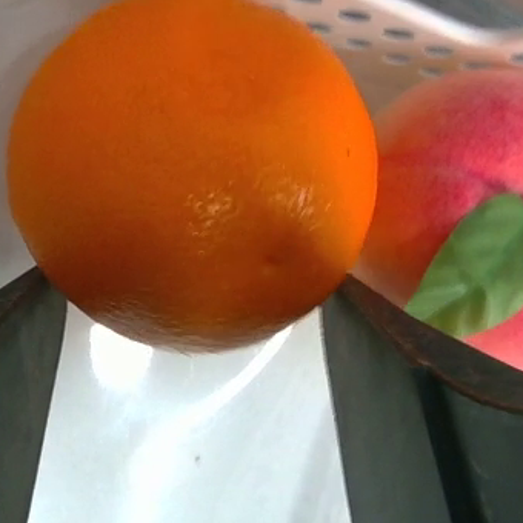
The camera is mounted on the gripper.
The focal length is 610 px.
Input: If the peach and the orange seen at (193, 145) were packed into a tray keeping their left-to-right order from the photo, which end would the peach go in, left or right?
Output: right
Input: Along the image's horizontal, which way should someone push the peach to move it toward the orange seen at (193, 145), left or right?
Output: left
